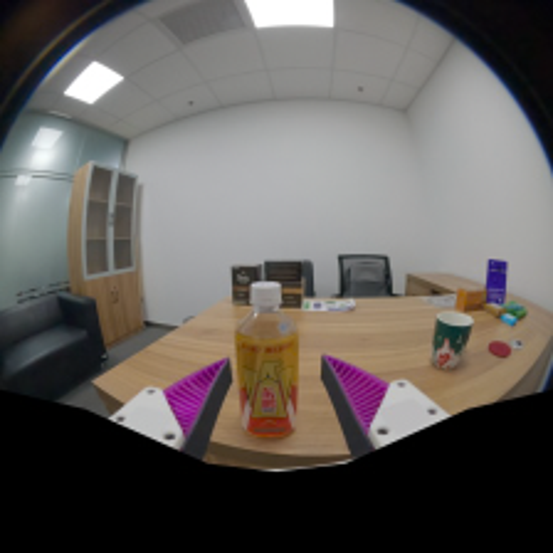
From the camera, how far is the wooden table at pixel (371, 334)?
The wooden table at pixel (371, 334) sits about 19.5 in away.

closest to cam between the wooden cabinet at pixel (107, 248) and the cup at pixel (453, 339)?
The cup is closest.

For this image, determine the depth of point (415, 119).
Around 55.9 in.

